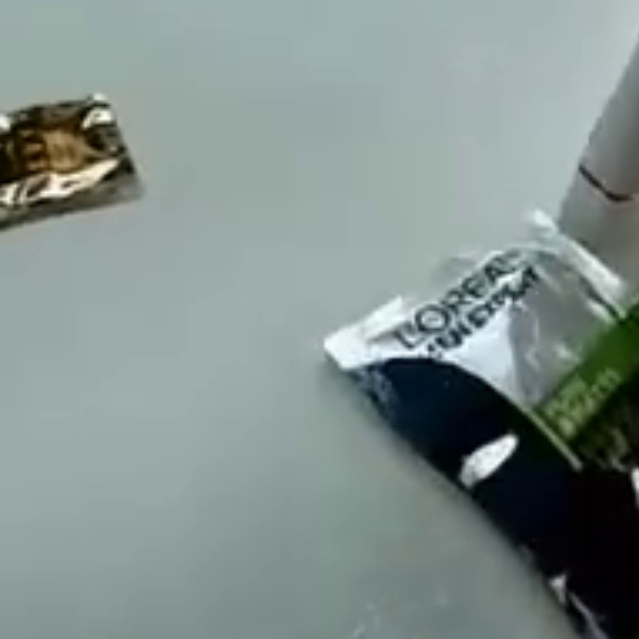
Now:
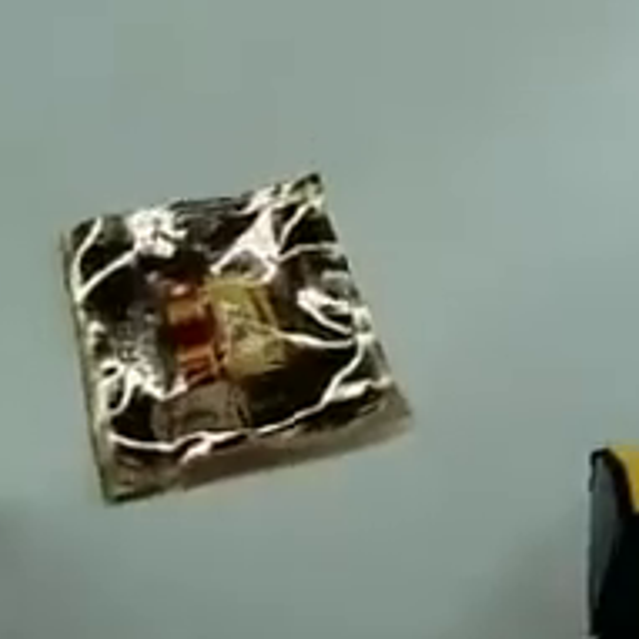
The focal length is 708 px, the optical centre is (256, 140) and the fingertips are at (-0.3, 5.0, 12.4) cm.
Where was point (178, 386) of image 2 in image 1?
[25, 181]
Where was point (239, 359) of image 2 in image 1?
[56, 167]
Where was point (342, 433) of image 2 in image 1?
[103, 188]
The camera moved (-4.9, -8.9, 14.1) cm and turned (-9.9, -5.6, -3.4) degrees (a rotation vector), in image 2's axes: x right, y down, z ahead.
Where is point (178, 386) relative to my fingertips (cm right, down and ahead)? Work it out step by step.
Same point in image 1: (25, 181)
Lens distortion: small
With the camera's turn undone = (25, 181) rotated by (9.9, 5.6, 3.4) degrees = (100, 47)
Shift in y = 47 - 386 = -339 px
Pixels from centre = 47 - 140 = -93 px
Depth = (focal length * move down - pixels from centre * move ahead) / shift = (708 * (-8.9) - (-93) * 14.1) / (-339) = (-6301.2 - (-1311.3)) / (-339) = -4989.9 / (-339) = 14.7 cm
Right of the camera ≈ -1.7 cm
Down from the camera ≈ 5.3 cm
Offset = (right, down, depth) - fingertips = (-1.7, 5.3, 14.7) - (-0.3, 5.0, 12.4) = (-1.4, 0.3, 2.3) cm
Is that point where the fingertips would close? no
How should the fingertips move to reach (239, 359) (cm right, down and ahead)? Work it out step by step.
Same point in image 1: (56, 167)
Lens distortion: small
With the camera's turn undone = (56, 167) rotated by (9.9, 5.6, 3.4) degrees = (130, 35)
Shift in y = 35 - 359 = -324 px
Pixels from centre = 35 - 140 = -105 px
Depth = (focal length * move down - pixels from centre * move ahead) / shift = (708 * (-8.9) - (-105) * 14.1) / (-324) = (-6301.2 - (-1480.5)) / (-324) = -4820.7 / (-324) = 14.9 cm
Right of the camera ≈ -0.4 cm
Down from the camera ≈ 4.8 cm
Offset = (right, down, depth) - fingertips = (-0.4, 4.8, 14.9) - (-0.3, 5.0, 12.4) = (-0.1, -0.2, 2.5) cm
Is that point where the fingertips would close? no
